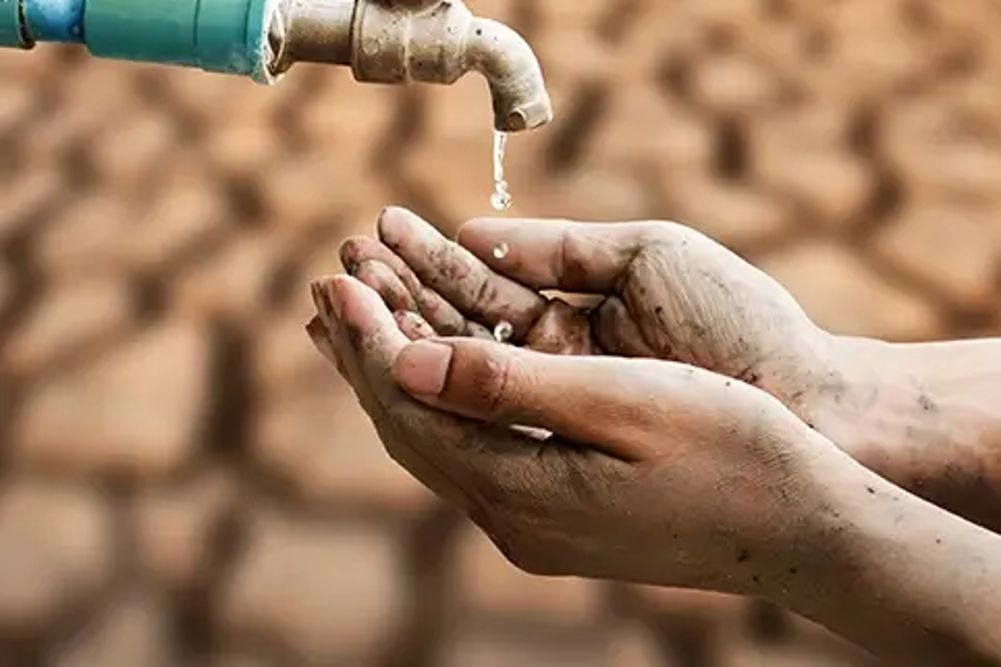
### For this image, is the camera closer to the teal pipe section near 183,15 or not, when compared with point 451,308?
Yes.

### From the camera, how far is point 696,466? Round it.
70 centimetres.

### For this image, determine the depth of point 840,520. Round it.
The depth is 71 centimetres.

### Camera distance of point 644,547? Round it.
71 centimetres, roughly.

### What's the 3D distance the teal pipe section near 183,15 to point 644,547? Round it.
Looks like 22 centimetres.

